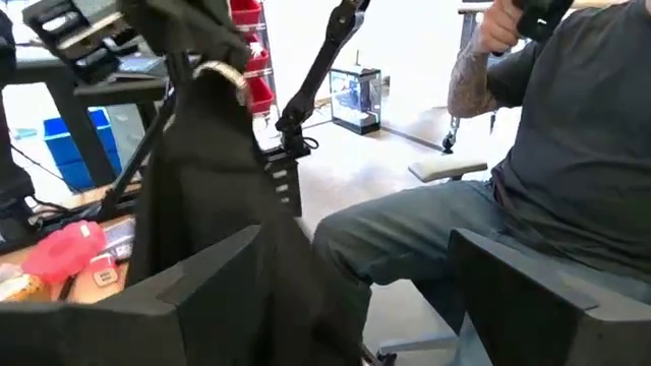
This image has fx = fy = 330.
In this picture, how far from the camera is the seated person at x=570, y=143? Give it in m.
0.603 m

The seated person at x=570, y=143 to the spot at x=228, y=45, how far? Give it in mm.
632 mm

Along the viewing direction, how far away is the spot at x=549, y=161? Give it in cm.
63.1 cm

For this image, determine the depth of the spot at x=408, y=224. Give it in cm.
74.2 cm

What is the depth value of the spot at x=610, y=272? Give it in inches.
23.1 in

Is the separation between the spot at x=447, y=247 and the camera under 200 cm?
Yes

